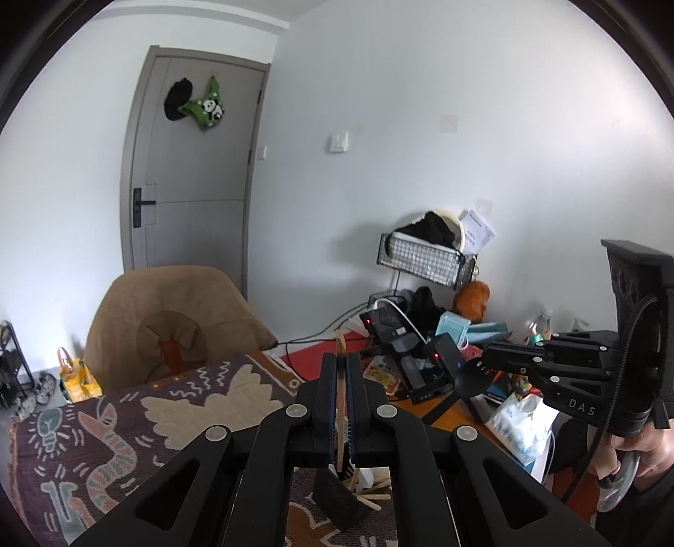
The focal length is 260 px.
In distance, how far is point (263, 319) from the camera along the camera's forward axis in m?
1.655

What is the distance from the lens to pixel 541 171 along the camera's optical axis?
45.7 cm

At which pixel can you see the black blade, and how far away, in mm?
[343,503], 203 mm

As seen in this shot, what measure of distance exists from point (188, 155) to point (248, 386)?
137.5 centimetres

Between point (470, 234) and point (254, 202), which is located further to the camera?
point (254, 202)

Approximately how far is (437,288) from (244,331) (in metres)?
0.543

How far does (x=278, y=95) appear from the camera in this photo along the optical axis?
3.845 ft

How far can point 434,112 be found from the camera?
62.9cm

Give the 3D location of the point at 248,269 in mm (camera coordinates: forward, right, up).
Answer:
(1695, -616, 161)

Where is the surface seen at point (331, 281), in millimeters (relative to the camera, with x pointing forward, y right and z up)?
(1102, -31, 46)

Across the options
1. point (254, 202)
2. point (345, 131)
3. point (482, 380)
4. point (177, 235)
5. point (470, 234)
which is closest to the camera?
point (482, 380)

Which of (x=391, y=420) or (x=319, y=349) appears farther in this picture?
(x=319, y=349)

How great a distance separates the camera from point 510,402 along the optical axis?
373mm

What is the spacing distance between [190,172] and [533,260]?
1635 millimetres

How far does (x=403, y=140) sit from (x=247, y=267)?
52.04 inches

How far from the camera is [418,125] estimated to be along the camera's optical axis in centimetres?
67.9

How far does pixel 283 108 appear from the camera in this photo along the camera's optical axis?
3.782 ft

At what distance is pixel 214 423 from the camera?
359 mm
